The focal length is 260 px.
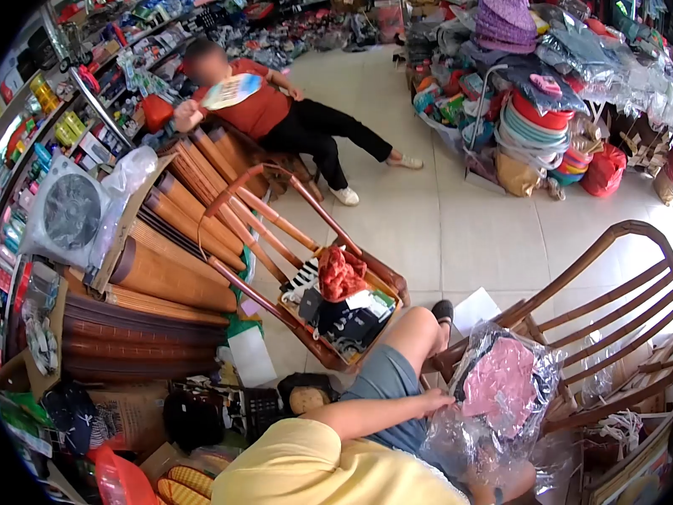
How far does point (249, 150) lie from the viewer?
4.133 feet

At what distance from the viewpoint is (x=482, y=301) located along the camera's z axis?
1002 mm

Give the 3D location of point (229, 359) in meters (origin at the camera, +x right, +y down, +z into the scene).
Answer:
(-0.548, 0.543, 1.158)

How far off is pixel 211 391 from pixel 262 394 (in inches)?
9.51

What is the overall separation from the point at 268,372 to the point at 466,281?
100.7cm

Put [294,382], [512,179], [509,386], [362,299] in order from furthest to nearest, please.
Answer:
[512,179] → [294,382] → [362,299] → [509,386]

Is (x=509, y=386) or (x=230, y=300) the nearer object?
(x=509, y=386)

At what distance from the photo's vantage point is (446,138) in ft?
4.268

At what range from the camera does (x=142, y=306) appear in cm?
79.5

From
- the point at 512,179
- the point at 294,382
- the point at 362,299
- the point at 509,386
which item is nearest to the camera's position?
the point at 509,386

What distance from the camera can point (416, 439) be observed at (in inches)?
17.01

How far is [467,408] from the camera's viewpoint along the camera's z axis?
18.71 inches

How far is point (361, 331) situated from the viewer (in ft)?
2.367

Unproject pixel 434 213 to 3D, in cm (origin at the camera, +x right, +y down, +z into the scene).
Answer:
(50.9, -19.9, 126.3)

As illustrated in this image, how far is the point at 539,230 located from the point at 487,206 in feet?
1.073

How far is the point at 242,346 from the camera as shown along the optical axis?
1.149 metres

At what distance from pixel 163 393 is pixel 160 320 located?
1.051 ft

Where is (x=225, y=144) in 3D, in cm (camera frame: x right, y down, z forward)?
(-60.8, -57.4, 121.2)

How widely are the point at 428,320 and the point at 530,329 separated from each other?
317mm

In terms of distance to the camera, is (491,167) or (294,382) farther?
(491,167)

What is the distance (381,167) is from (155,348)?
1.538 meters

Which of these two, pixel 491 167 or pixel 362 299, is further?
pixel 491 167

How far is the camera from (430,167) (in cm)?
139.0
